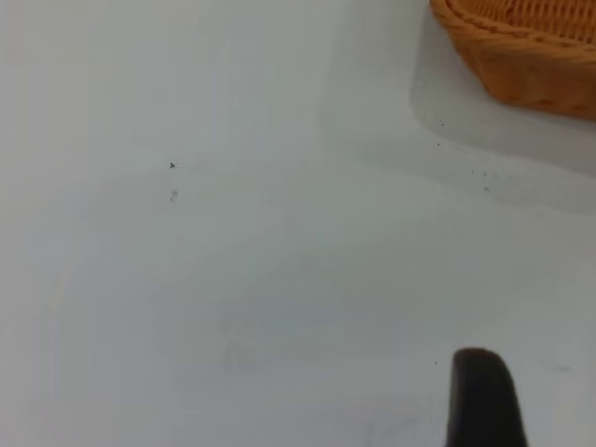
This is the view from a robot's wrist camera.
depth from camera for the surface at (x=251, y=230)
Report lengths in centimeters.
Answer:
47.6 cm
Judging from the image, how far is the surface at (x=251, y=230) from the surface at (x=509, y=243) in centimeters?
Answer:
14.9 cm
What's the 3D distance the surface at (x=40, y=57) to the surface at (x=255, y=366) in centimeters?
Answer:
26.1 cm
The surface at (x=566, y=126) — depth in centimeters?
Answer:
48.1 cm
Give the depth of the surface at (x=255, y=366) relative to the camera. Report lengths in centimeters.
Answer:
44.1 cm
Which one is more in the foreground, the surface at (x=509, y=243) or the surface at (x=3, y=123)?
Answer:
The surface at (x=509, y=243)
distance camera the surface at (x=40, y=57)
Report lengths in centimeters.
Answer:
54.9 cm
